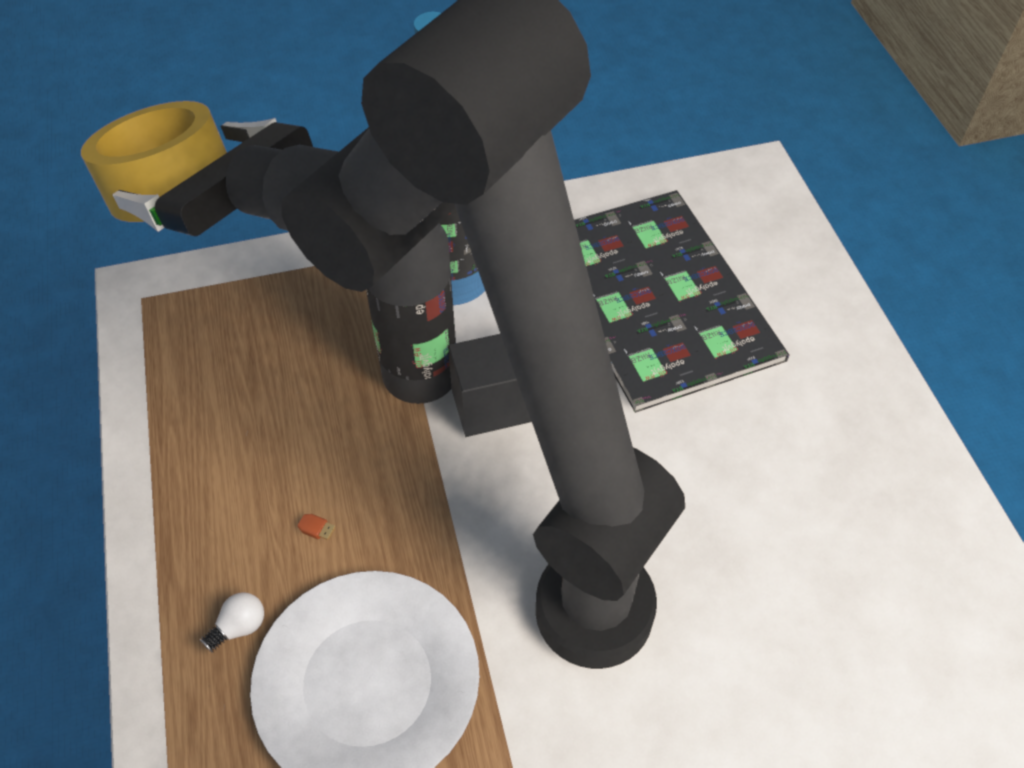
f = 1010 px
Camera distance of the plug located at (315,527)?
0.898 m
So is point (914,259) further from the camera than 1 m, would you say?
yes
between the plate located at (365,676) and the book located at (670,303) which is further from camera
the book
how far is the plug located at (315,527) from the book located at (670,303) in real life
0.424 m
